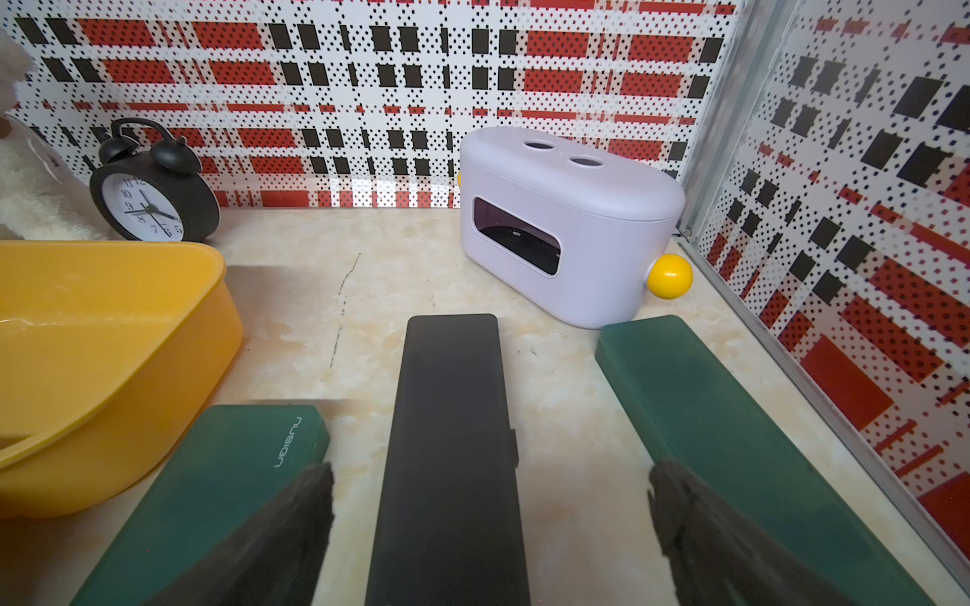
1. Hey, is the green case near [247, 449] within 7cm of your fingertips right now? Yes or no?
No.
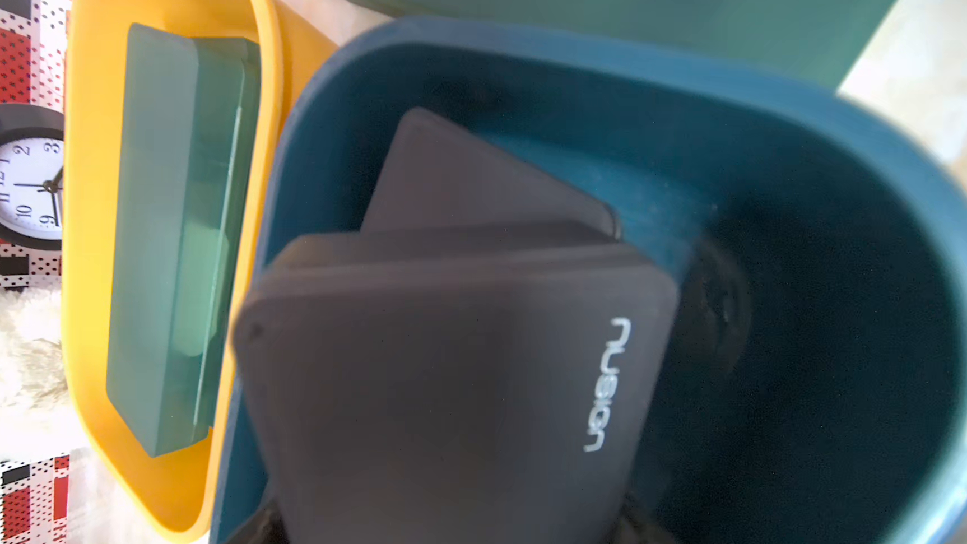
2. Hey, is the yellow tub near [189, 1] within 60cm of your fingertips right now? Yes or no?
Yes.
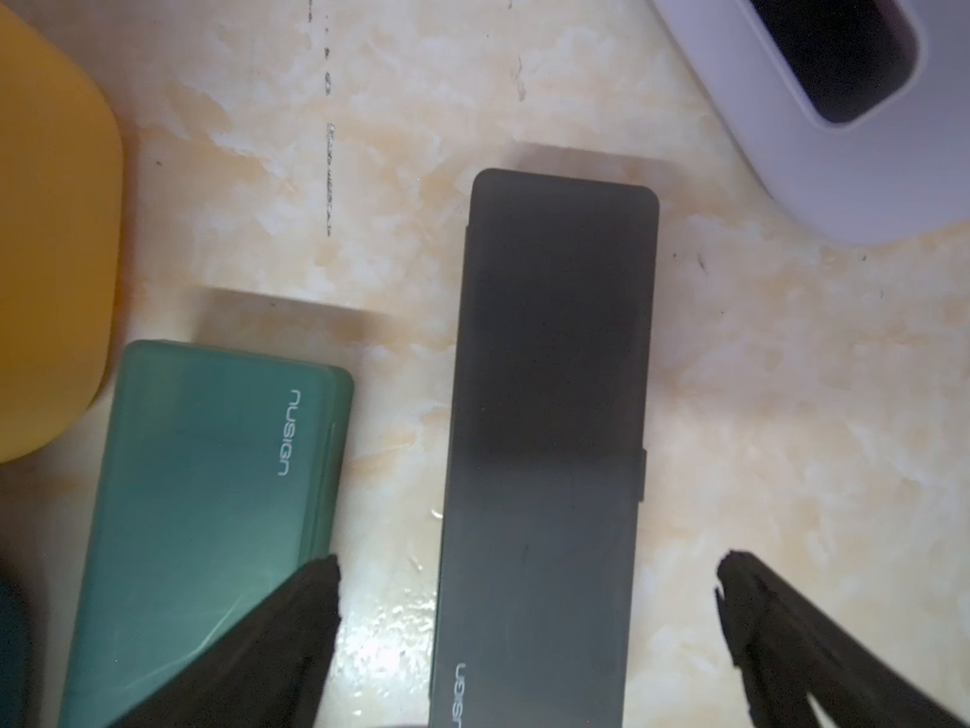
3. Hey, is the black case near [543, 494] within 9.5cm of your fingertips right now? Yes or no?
Yes.
